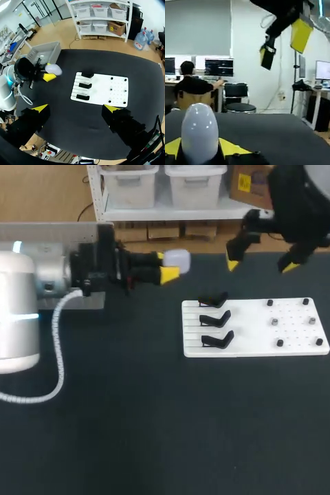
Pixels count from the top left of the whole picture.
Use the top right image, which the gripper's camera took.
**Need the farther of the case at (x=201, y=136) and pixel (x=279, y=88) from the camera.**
pixel (x=279, y=88)

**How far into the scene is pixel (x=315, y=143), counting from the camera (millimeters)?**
479 millimeters

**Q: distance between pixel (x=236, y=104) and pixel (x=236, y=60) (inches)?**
55.1 inches

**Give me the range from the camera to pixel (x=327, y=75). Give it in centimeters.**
278.5 centimeters

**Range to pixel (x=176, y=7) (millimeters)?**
2703 millimeters

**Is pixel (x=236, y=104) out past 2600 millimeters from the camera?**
no

